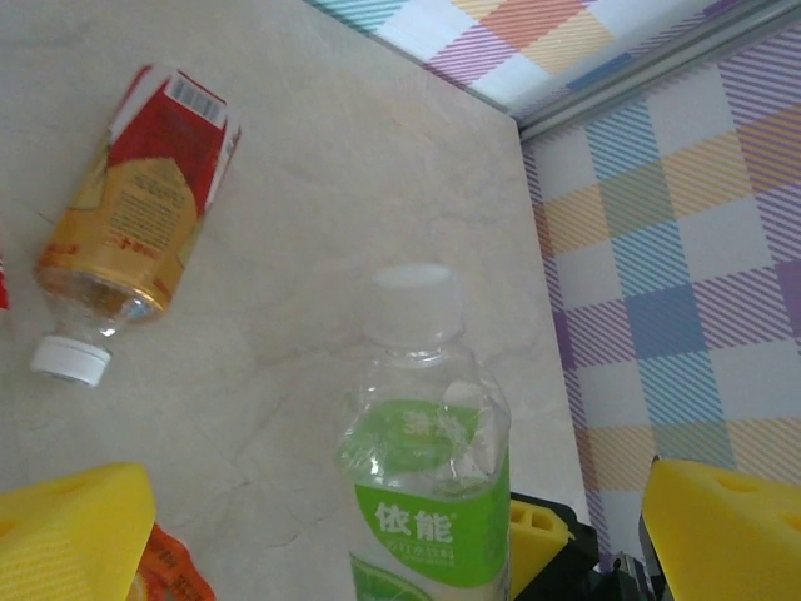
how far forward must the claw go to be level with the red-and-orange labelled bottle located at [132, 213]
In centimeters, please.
Looking down the gripper's axis, the fingertips are behind the red-and-orange labelled bottle located at [132, 213] by 18 centimeters.
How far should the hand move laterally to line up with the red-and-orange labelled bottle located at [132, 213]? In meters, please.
To be in line with the red-and-orange labelled bottle located at [132, 213], the fingertips should slide 0.13 meters left.
